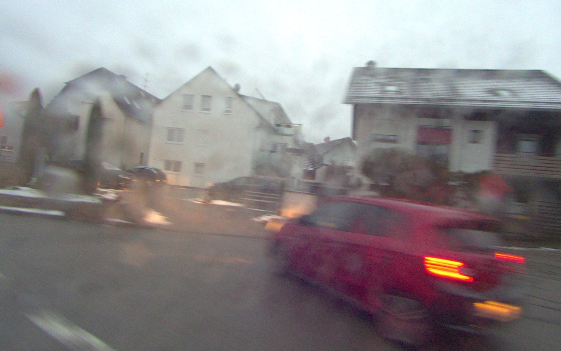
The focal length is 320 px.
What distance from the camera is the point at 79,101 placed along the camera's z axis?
3251 cm

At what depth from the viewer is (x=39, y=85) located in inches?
556

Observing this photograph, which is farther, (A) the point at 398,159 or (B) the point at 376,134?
(B) the point at 376,134

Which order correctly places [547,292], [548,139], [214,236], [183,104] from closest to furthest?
[547,292]
[214,236]
[548,139]
[183,104]

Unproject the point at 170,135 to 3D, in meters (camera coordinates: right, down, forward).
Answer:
(-10.04, -3.55, 30.17)

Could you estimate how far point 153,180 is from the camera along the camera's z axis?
2594 centimetres

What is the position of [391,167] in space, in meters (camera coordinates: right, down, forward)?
(4.74, -0.34, 13.59)

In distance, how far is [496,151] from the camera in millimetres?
19000

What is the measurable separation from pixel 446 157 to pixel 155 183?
68.4 ft

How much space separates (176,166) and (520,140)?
29.4 m

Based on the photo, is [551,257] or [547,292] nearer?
[547,292]

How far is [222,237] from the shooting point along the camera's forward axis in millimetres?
8852

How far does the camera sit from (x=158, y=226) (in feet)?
29.2

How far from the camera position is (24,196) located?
33.0ft

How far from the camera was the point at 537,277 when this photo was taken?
7065 millimetres

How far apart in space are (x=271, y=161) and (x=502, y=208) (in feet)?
58.1

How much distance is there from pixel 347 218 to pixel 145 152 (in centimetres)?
3428

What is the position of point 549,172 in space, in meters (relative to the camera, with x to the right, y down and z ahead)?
(14.19, -0.13, 16.50)

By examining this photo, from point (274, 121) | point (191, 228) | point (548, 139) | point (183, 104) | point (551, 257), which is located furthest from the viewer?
point (274, 121)

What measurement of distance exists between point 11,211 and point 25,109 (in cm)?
713

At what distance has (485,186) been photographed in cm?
1362

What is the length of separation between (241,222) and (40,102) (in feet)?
34.5
